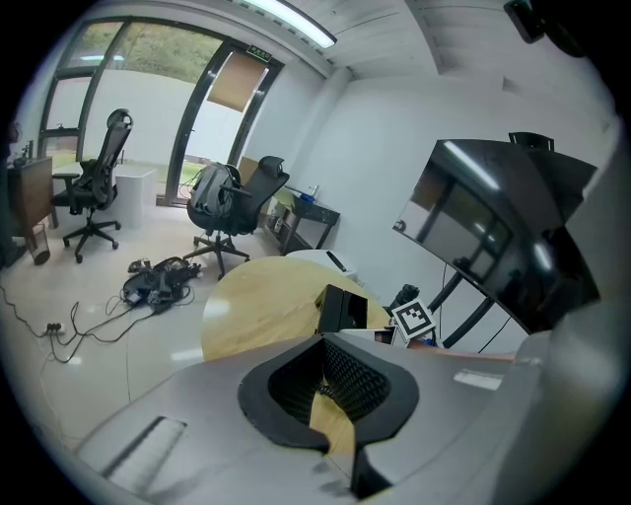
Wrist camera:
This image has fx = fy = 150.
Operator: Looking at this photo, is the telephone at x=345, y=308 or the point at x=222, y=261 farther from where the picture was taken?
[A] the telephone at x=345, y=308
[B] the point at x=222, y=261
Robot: B
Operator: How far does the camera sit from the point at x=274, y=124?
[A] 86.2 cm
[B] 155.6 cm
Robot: B
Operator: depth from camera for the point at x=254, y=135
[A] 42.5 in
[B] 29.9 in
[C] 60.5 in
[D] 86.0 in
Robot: C
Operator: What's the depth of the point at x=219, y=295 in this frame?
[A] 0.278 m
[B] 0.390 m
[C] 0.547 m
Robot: A
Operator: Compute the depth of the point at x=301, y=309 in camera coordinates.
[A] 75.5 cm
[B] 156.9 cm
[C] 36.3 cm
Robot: C
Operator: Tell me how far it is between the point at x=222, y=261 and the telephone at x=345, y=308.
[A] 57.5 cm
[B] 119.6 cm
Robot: B
